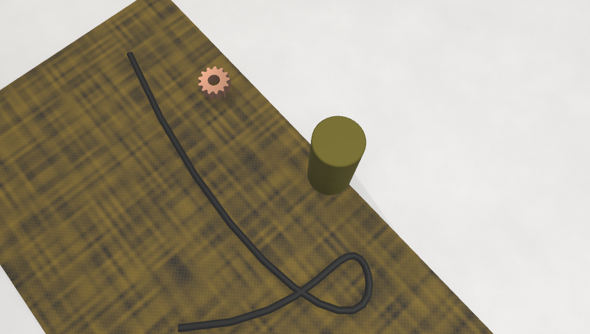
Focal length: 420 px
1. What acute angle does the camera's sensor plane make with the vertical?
72 deg
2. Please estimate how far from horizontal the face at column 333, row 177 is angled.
90 deg
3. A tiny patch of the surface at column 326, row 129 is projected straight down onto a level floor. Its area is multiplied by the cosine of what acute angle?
0 deg
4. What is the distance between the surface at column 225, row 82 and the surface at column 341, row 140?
0.12 m
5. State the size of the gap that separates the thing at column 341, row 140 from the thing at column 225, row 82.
0.08 m
